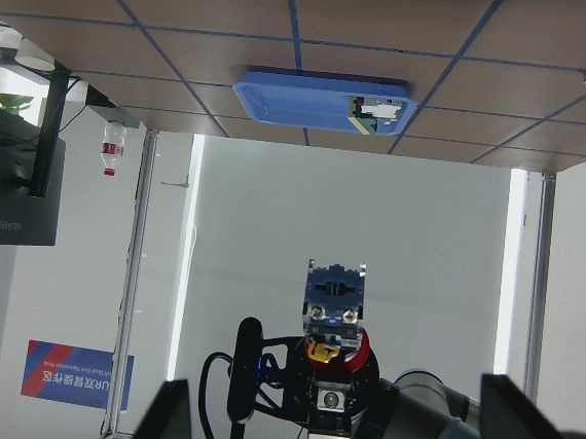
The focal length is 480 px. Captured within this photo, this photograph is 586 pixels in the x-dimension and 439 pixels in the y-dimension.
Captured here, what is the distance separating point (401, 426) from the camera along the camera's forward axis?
49.2cm

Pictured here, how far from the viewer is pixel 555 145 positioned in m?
1.10

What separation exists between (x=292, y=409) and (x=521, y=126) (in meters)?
0.81

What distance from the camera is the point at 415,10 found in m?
0.58

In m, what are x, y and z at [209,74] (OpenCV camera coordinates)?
(-0.158, -0.273, 0.900)

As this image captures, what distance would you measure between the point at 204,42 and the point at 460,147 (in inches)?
29.53

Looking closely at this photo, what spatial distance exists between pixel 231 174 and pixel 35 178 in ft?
4.85

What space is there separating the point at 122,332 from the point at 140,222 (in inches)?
12.82

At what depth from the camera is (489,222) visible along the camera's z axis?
8.153 feet

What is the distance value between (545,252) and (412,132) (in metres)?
0.60

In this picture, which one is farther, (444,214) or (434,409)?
(444,214)

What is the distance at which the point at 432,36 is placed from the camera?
64.5 cm

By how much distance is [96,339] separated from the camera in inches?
101.68

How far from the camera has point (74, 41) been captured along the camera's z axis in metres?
0.81

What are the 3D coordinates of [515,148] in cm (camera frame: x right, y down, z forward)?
(54.8, -17.5, 117.1)

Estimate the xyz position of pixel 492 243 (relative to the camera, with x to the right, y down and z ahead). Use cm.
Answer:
(104.1, 12.3, 248.4)

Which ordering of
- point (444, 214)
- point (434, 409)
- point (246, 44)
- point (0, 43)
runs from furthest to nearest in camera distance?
point (444, 214)
point (0, 43)
point (246, 44)
point (434, 409)

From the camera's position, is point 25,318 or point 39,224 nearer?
point 39,224

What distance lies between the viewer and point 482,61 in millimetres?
704

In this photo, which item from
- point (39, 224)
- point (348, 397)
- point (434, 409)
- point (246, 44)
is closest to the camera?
point (348, 397)

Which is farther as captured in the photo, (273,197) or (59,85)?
(273,197)

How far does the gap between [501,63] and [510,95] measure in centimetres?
14.1

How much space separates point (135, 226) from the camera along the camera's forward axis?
4.649ft
